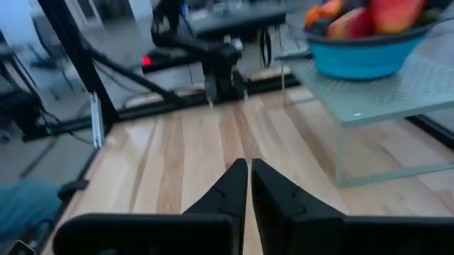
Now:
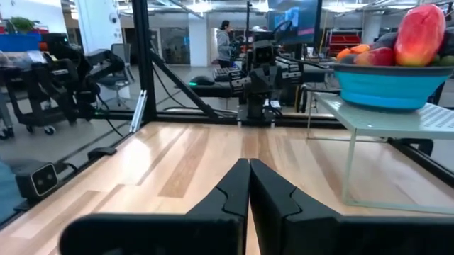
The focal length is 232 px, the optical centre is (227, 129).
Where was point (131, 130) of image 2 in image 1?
[97, 145]
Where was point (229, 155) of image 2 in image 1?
[211, 150]
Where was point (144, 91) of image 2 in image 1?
[94, 94]
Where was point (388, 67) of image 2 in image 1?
[367, 39]
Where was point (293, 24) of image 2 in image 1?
out of view
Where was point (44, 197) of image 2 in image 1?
out of view
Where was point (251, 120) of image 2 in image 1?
[222, 98]
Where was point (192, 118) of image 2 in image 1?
[158, 110]
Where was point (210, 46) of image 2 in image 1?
out of view
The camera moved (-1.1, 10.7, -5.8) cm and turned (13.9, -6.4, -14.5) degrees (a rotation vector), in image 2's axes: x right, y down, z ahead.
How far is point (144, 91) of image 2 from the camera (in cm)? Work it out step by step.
In image 1: (94, 94)
Lens distortion: small
Corrected for the turn = (94, 94) rotated by (-13.9, 6.4, 14.5) degrees = (134, 124)
Disparity in y = 124 - 91 = 33 px
Pixels from centre = 124 - 129 = -5 px
Depth = (focal length * move down - pixels from centre * move ahead) / disparity = (232 * 10.7 - (-5) * (-5.8)) / 33 = (2482.4 - 29) / 33 = 2453.4 / 33 = 74.3 cm
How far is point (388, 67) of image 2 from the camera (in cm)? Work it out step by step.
In image 1: (367, 39)
Lens distortion: small
Corrected for the turn = (367, 39) rotated by (-13.9, 6.4, 14.5) degrees = (409, 136)
Disparity in y = 136 - 67 = 69 px
Pixels from centre = 136 - 129 = 7 px
Depth = (focal length * move down - pixels from centre * move ahead) / disparity = (232 * 10.7 - 7 * (-5.8)) / 69 = (2482.4 - (-40.6)) / 69 = 2523 / 69 = 36.6 cm
